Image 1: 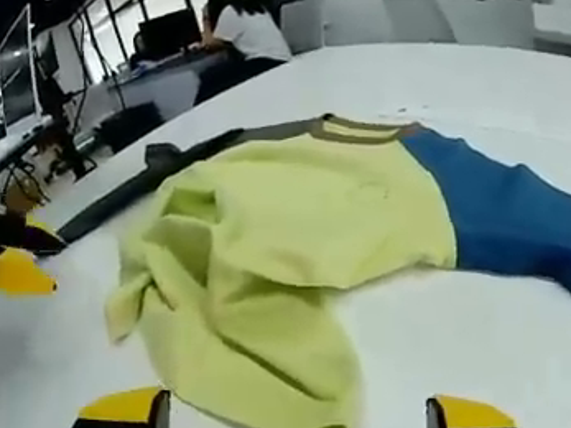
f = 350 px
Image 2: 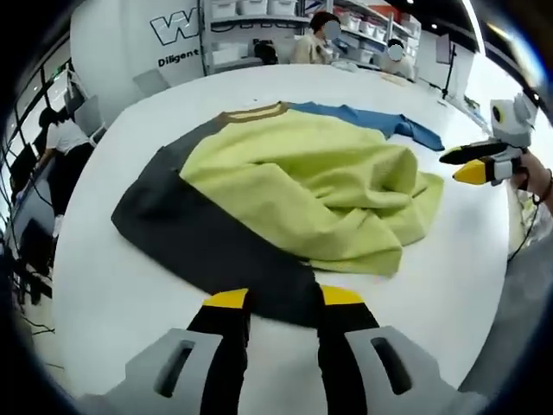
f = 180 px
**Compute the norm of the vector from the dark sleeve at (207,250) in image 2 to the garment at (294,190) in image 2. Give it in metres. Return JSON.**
{"result_m": 0.081}

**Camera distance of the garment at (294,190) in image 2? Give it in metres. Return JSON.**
{"result_m": 0.135}

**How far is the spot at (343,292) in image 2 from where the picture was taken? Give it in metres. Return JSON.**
{"result_m": 0.095}

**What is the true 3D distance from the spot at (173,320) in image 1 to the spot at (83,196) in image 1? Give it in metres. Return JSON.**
{"result_m": 0.390}

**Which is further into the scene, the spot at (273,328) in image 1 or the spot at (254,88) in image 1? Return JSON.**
{"result": "spot at (254,88) in image 1"}

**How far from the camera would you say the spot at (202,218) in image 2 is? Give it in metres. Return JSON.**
{"result_m": 0.146}

